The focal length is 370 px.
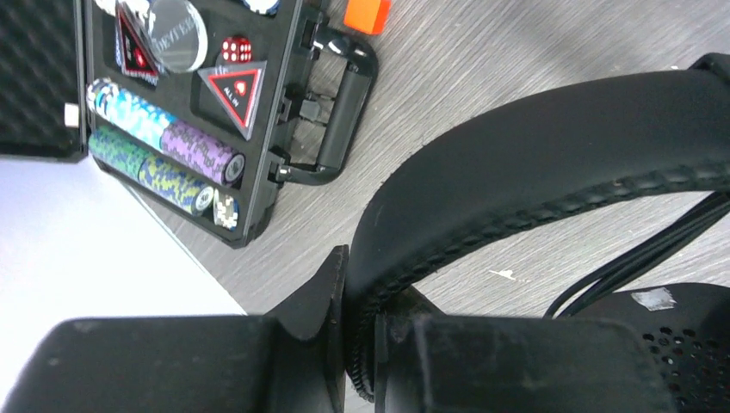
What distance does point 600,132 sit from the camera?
2.51 inches

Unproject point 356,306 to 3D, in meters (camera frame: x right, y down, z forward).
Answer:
(-0.002, 0.024, 0.090)

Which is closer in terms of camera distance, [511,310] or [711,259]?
[711,259]

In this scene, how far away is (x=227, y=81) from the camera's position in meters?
0.313

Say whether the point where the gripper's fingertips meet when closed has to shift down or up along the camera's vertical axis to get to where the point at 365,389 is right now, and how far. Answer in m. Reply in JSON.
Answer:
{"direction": "down", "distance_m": 0.036}

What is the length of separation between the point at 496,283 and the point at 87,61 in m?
0.450

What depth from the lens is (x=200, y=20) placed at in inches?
11.59

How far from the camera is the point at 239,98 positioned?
31.6 centimetres

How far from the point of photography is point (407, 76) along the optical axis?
30.8cm

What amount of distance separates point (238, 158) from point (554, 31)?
0.907 feet

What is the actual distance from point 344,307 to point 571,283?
299 millimetres

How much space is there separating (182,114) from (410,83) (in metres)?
0.209

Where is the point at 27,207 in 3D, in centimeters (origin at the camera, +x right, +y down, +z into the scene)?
(-42.5, -0.1, 46.4)

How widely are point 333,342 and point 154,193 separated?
374mm

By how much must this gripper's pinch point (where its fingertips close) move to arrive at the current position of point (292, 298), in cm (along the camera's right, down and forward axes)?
(-1.5, 0.4, -5.8)

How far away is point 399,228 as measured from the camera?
80 mm

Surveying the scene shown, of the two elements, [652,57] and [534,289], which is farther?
[534,289]

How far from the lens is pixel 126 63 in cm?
34.3

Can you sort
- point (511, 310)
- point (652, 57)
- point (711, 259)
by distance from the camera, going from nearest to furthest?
point (652, 57)
point (711, 259)
point (511, 310)

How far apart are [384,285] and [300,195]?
0.323m

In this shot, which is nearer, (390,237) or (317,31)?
(390,237)

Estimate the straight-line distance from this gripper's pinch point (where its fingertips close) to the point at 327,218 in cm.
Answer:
24.7

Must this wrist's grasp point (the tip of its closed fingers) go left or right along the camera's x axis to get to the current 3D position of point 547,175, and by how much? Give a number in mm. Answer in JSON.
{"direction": "right", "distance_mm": 34}

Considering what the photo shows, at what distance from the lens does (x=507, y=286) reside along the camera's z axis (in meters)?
0.349

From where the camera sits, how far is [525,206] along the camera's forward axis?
0.064 metres

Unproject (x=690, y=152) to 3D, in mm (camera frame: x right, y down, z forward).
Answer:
(51, -9, 58)

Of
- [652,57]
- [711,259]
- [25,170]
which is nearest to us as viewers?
[652,57]
